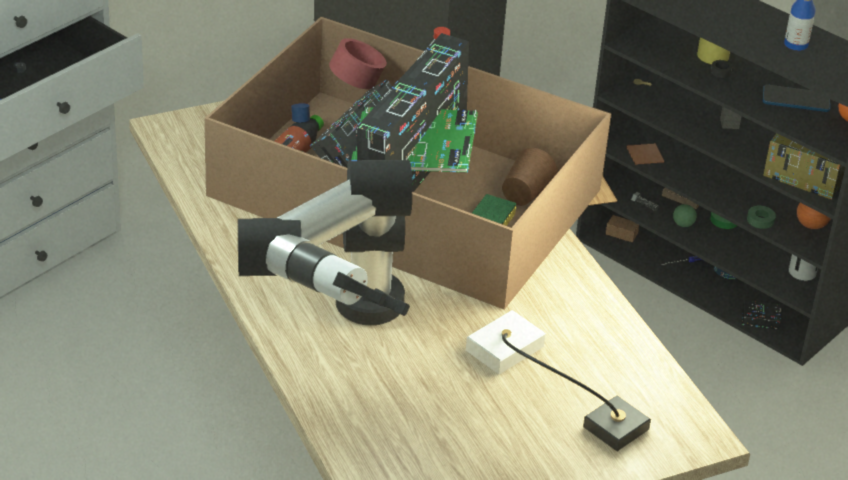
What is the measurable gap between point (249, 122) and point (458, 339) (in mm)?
620

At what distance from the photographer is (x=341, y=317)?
125.35 inches

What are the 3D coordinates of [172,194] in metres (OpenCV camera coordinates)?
(-0.452, -0.082, 3.425)

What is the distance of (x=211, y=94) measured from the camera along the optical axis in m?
5.329

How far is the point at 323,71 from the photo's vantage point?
366.9cm

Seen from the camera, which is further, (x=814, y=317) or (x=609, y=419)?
(x=814, y=317)

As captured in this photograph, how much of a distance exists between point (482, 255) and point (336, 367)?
0.314 m

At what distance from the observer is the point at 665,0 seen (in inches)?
174.09

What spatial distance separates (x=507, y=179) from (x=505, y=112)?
16.2 cm

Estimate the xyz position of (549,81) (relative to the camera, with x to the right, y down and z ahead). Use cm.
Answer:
(36.1, -45.6, 547.6)

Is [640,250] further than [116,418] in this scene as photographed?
Yes

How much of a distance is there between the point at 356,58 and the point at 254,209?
373 mm

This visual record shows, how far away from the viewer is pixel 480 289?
3223 millimetres

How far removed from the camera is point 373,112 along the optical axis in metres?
3.240

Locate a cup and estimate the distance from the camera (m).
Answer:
[529,176], 3.402 m

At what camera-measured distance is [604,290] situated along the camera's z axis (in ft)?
10.754

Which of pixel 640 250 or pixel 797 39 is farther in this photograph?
pixel 640 250

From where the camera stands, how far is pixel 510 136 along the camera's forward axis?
3533mm
